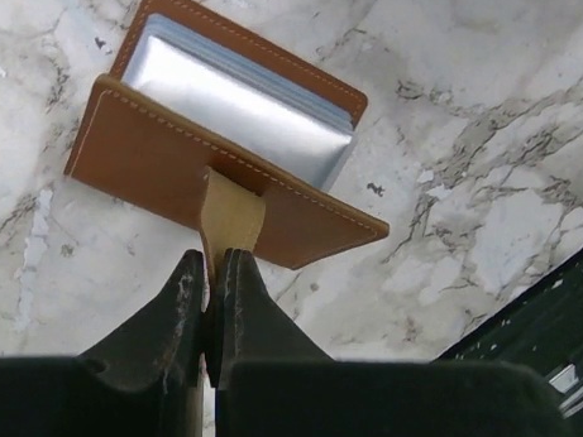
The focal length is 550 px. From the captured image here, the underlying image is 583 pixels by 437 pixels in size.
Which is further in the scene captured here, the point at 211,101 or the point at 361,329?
the point at 361,329

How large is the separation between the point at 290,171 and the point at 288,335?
0.457 feet

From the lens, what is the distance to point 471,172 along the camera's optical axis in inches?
10.68

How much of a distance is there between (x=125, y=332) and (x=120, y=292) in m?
0.148

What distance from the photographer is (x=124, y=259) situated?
0.226 m

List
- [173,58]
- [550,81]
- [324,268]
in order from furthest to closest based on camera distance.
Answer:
[550,81] > [324,268] > [173,58]

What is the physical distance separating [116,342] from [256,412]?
57 millimetres

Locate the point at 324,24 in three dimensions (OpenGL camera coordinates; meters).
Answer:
(0.014, 0.084, -0.235)

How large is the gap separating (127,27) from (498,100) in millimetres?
176

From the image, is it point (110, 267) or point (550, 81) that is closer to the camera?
point (110, 267)

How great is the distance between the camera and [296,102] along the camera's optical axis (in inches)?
8.68

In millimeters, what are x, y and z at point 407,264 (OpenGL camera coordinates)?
(55, -22, -269)

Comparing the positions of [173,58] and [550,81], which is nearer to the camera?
[173,58]

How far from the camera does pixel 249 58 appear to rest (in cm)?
22.6

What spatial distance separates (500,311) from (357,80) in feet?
0.468

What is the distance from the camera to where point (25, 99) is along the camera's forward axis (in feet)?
0.667

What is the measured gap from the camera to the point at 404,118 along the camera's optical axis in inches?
10.05

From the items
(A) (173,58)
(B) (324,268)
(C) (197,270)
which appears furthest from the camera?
(B) (324,268)

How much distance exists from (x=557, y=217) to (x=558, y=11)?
0.335 feet

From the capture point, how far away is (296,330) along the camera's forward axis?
9.1 centimetres

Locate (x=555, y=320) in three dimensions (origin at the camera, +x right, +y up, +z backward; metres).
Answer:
(0.139, -0.054, -0.304)

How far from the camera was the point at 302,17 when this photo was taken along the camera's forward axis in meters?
0.232

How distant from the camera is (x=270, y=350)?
0.268ft
